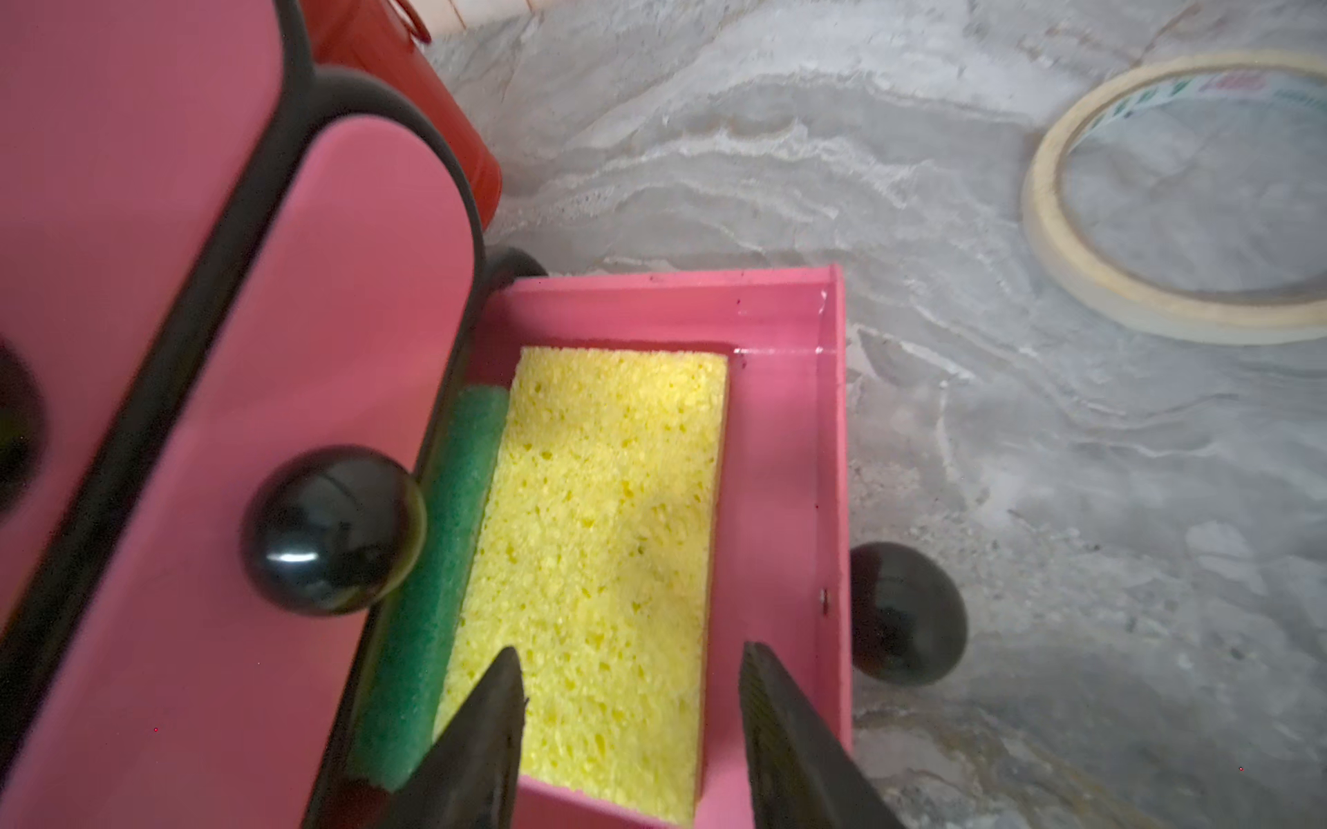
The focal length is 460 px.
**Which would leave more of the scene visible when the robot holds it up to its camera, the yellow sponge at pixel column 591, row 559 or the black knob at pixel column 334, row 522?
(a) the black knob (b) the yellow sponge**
a

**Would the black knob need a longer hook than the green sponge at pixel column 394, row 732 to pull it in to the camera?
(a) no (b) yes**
a

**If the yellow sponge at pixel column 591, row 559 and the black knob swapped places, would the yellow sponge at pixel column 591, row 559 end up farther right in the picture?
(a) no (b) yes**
a

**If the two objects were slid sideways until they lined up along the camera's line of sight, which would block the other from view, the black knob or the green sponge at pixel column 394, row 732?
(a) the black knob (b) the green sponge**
a

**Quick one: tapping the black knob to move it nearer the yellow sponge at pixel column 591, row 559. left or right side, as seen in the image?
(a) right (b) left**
b

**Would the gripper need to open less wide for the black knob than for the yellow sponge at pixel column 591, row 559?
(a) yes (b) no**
a

